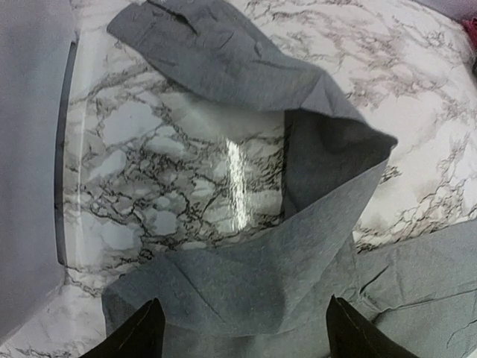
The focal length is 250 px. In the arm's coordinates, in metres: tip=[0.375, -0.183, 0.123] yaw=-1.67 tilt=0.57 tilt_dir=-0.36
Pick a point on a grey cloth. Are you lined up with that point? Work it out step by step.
Grey cloth: pixel (252, 298)
Going straight down, the gripper lands at: (229, 274)
Error right in the picture ≈ 0.015 m
Error up in the picture ≈ -0.017 m
Picture right, in the arm's axes = (cos(yaw), sin(yaw)) = (cos(-1.67), sin(-1.67)) = (-0.099, -0.995)
Picture up, in the arm's axes = (-sin(yaw), cos(yaw)) = (0.995, -0.099)
Move = error right × picture right + error up × picture up = 0.015 × (-0.099, -0.995) + (-0.017) × (0.995, -0.099) = (-0.018, -0.013) m
Target = tip + move = (0.375, -0.183) + (-0.018, -0.013) = (0.357, -0.196) m
Length of the move = √((-0.018)² + (-0.013)²) = 0.022 m
Lined up (within 0.02 m)? 0.022 ≥ 0.02, so no
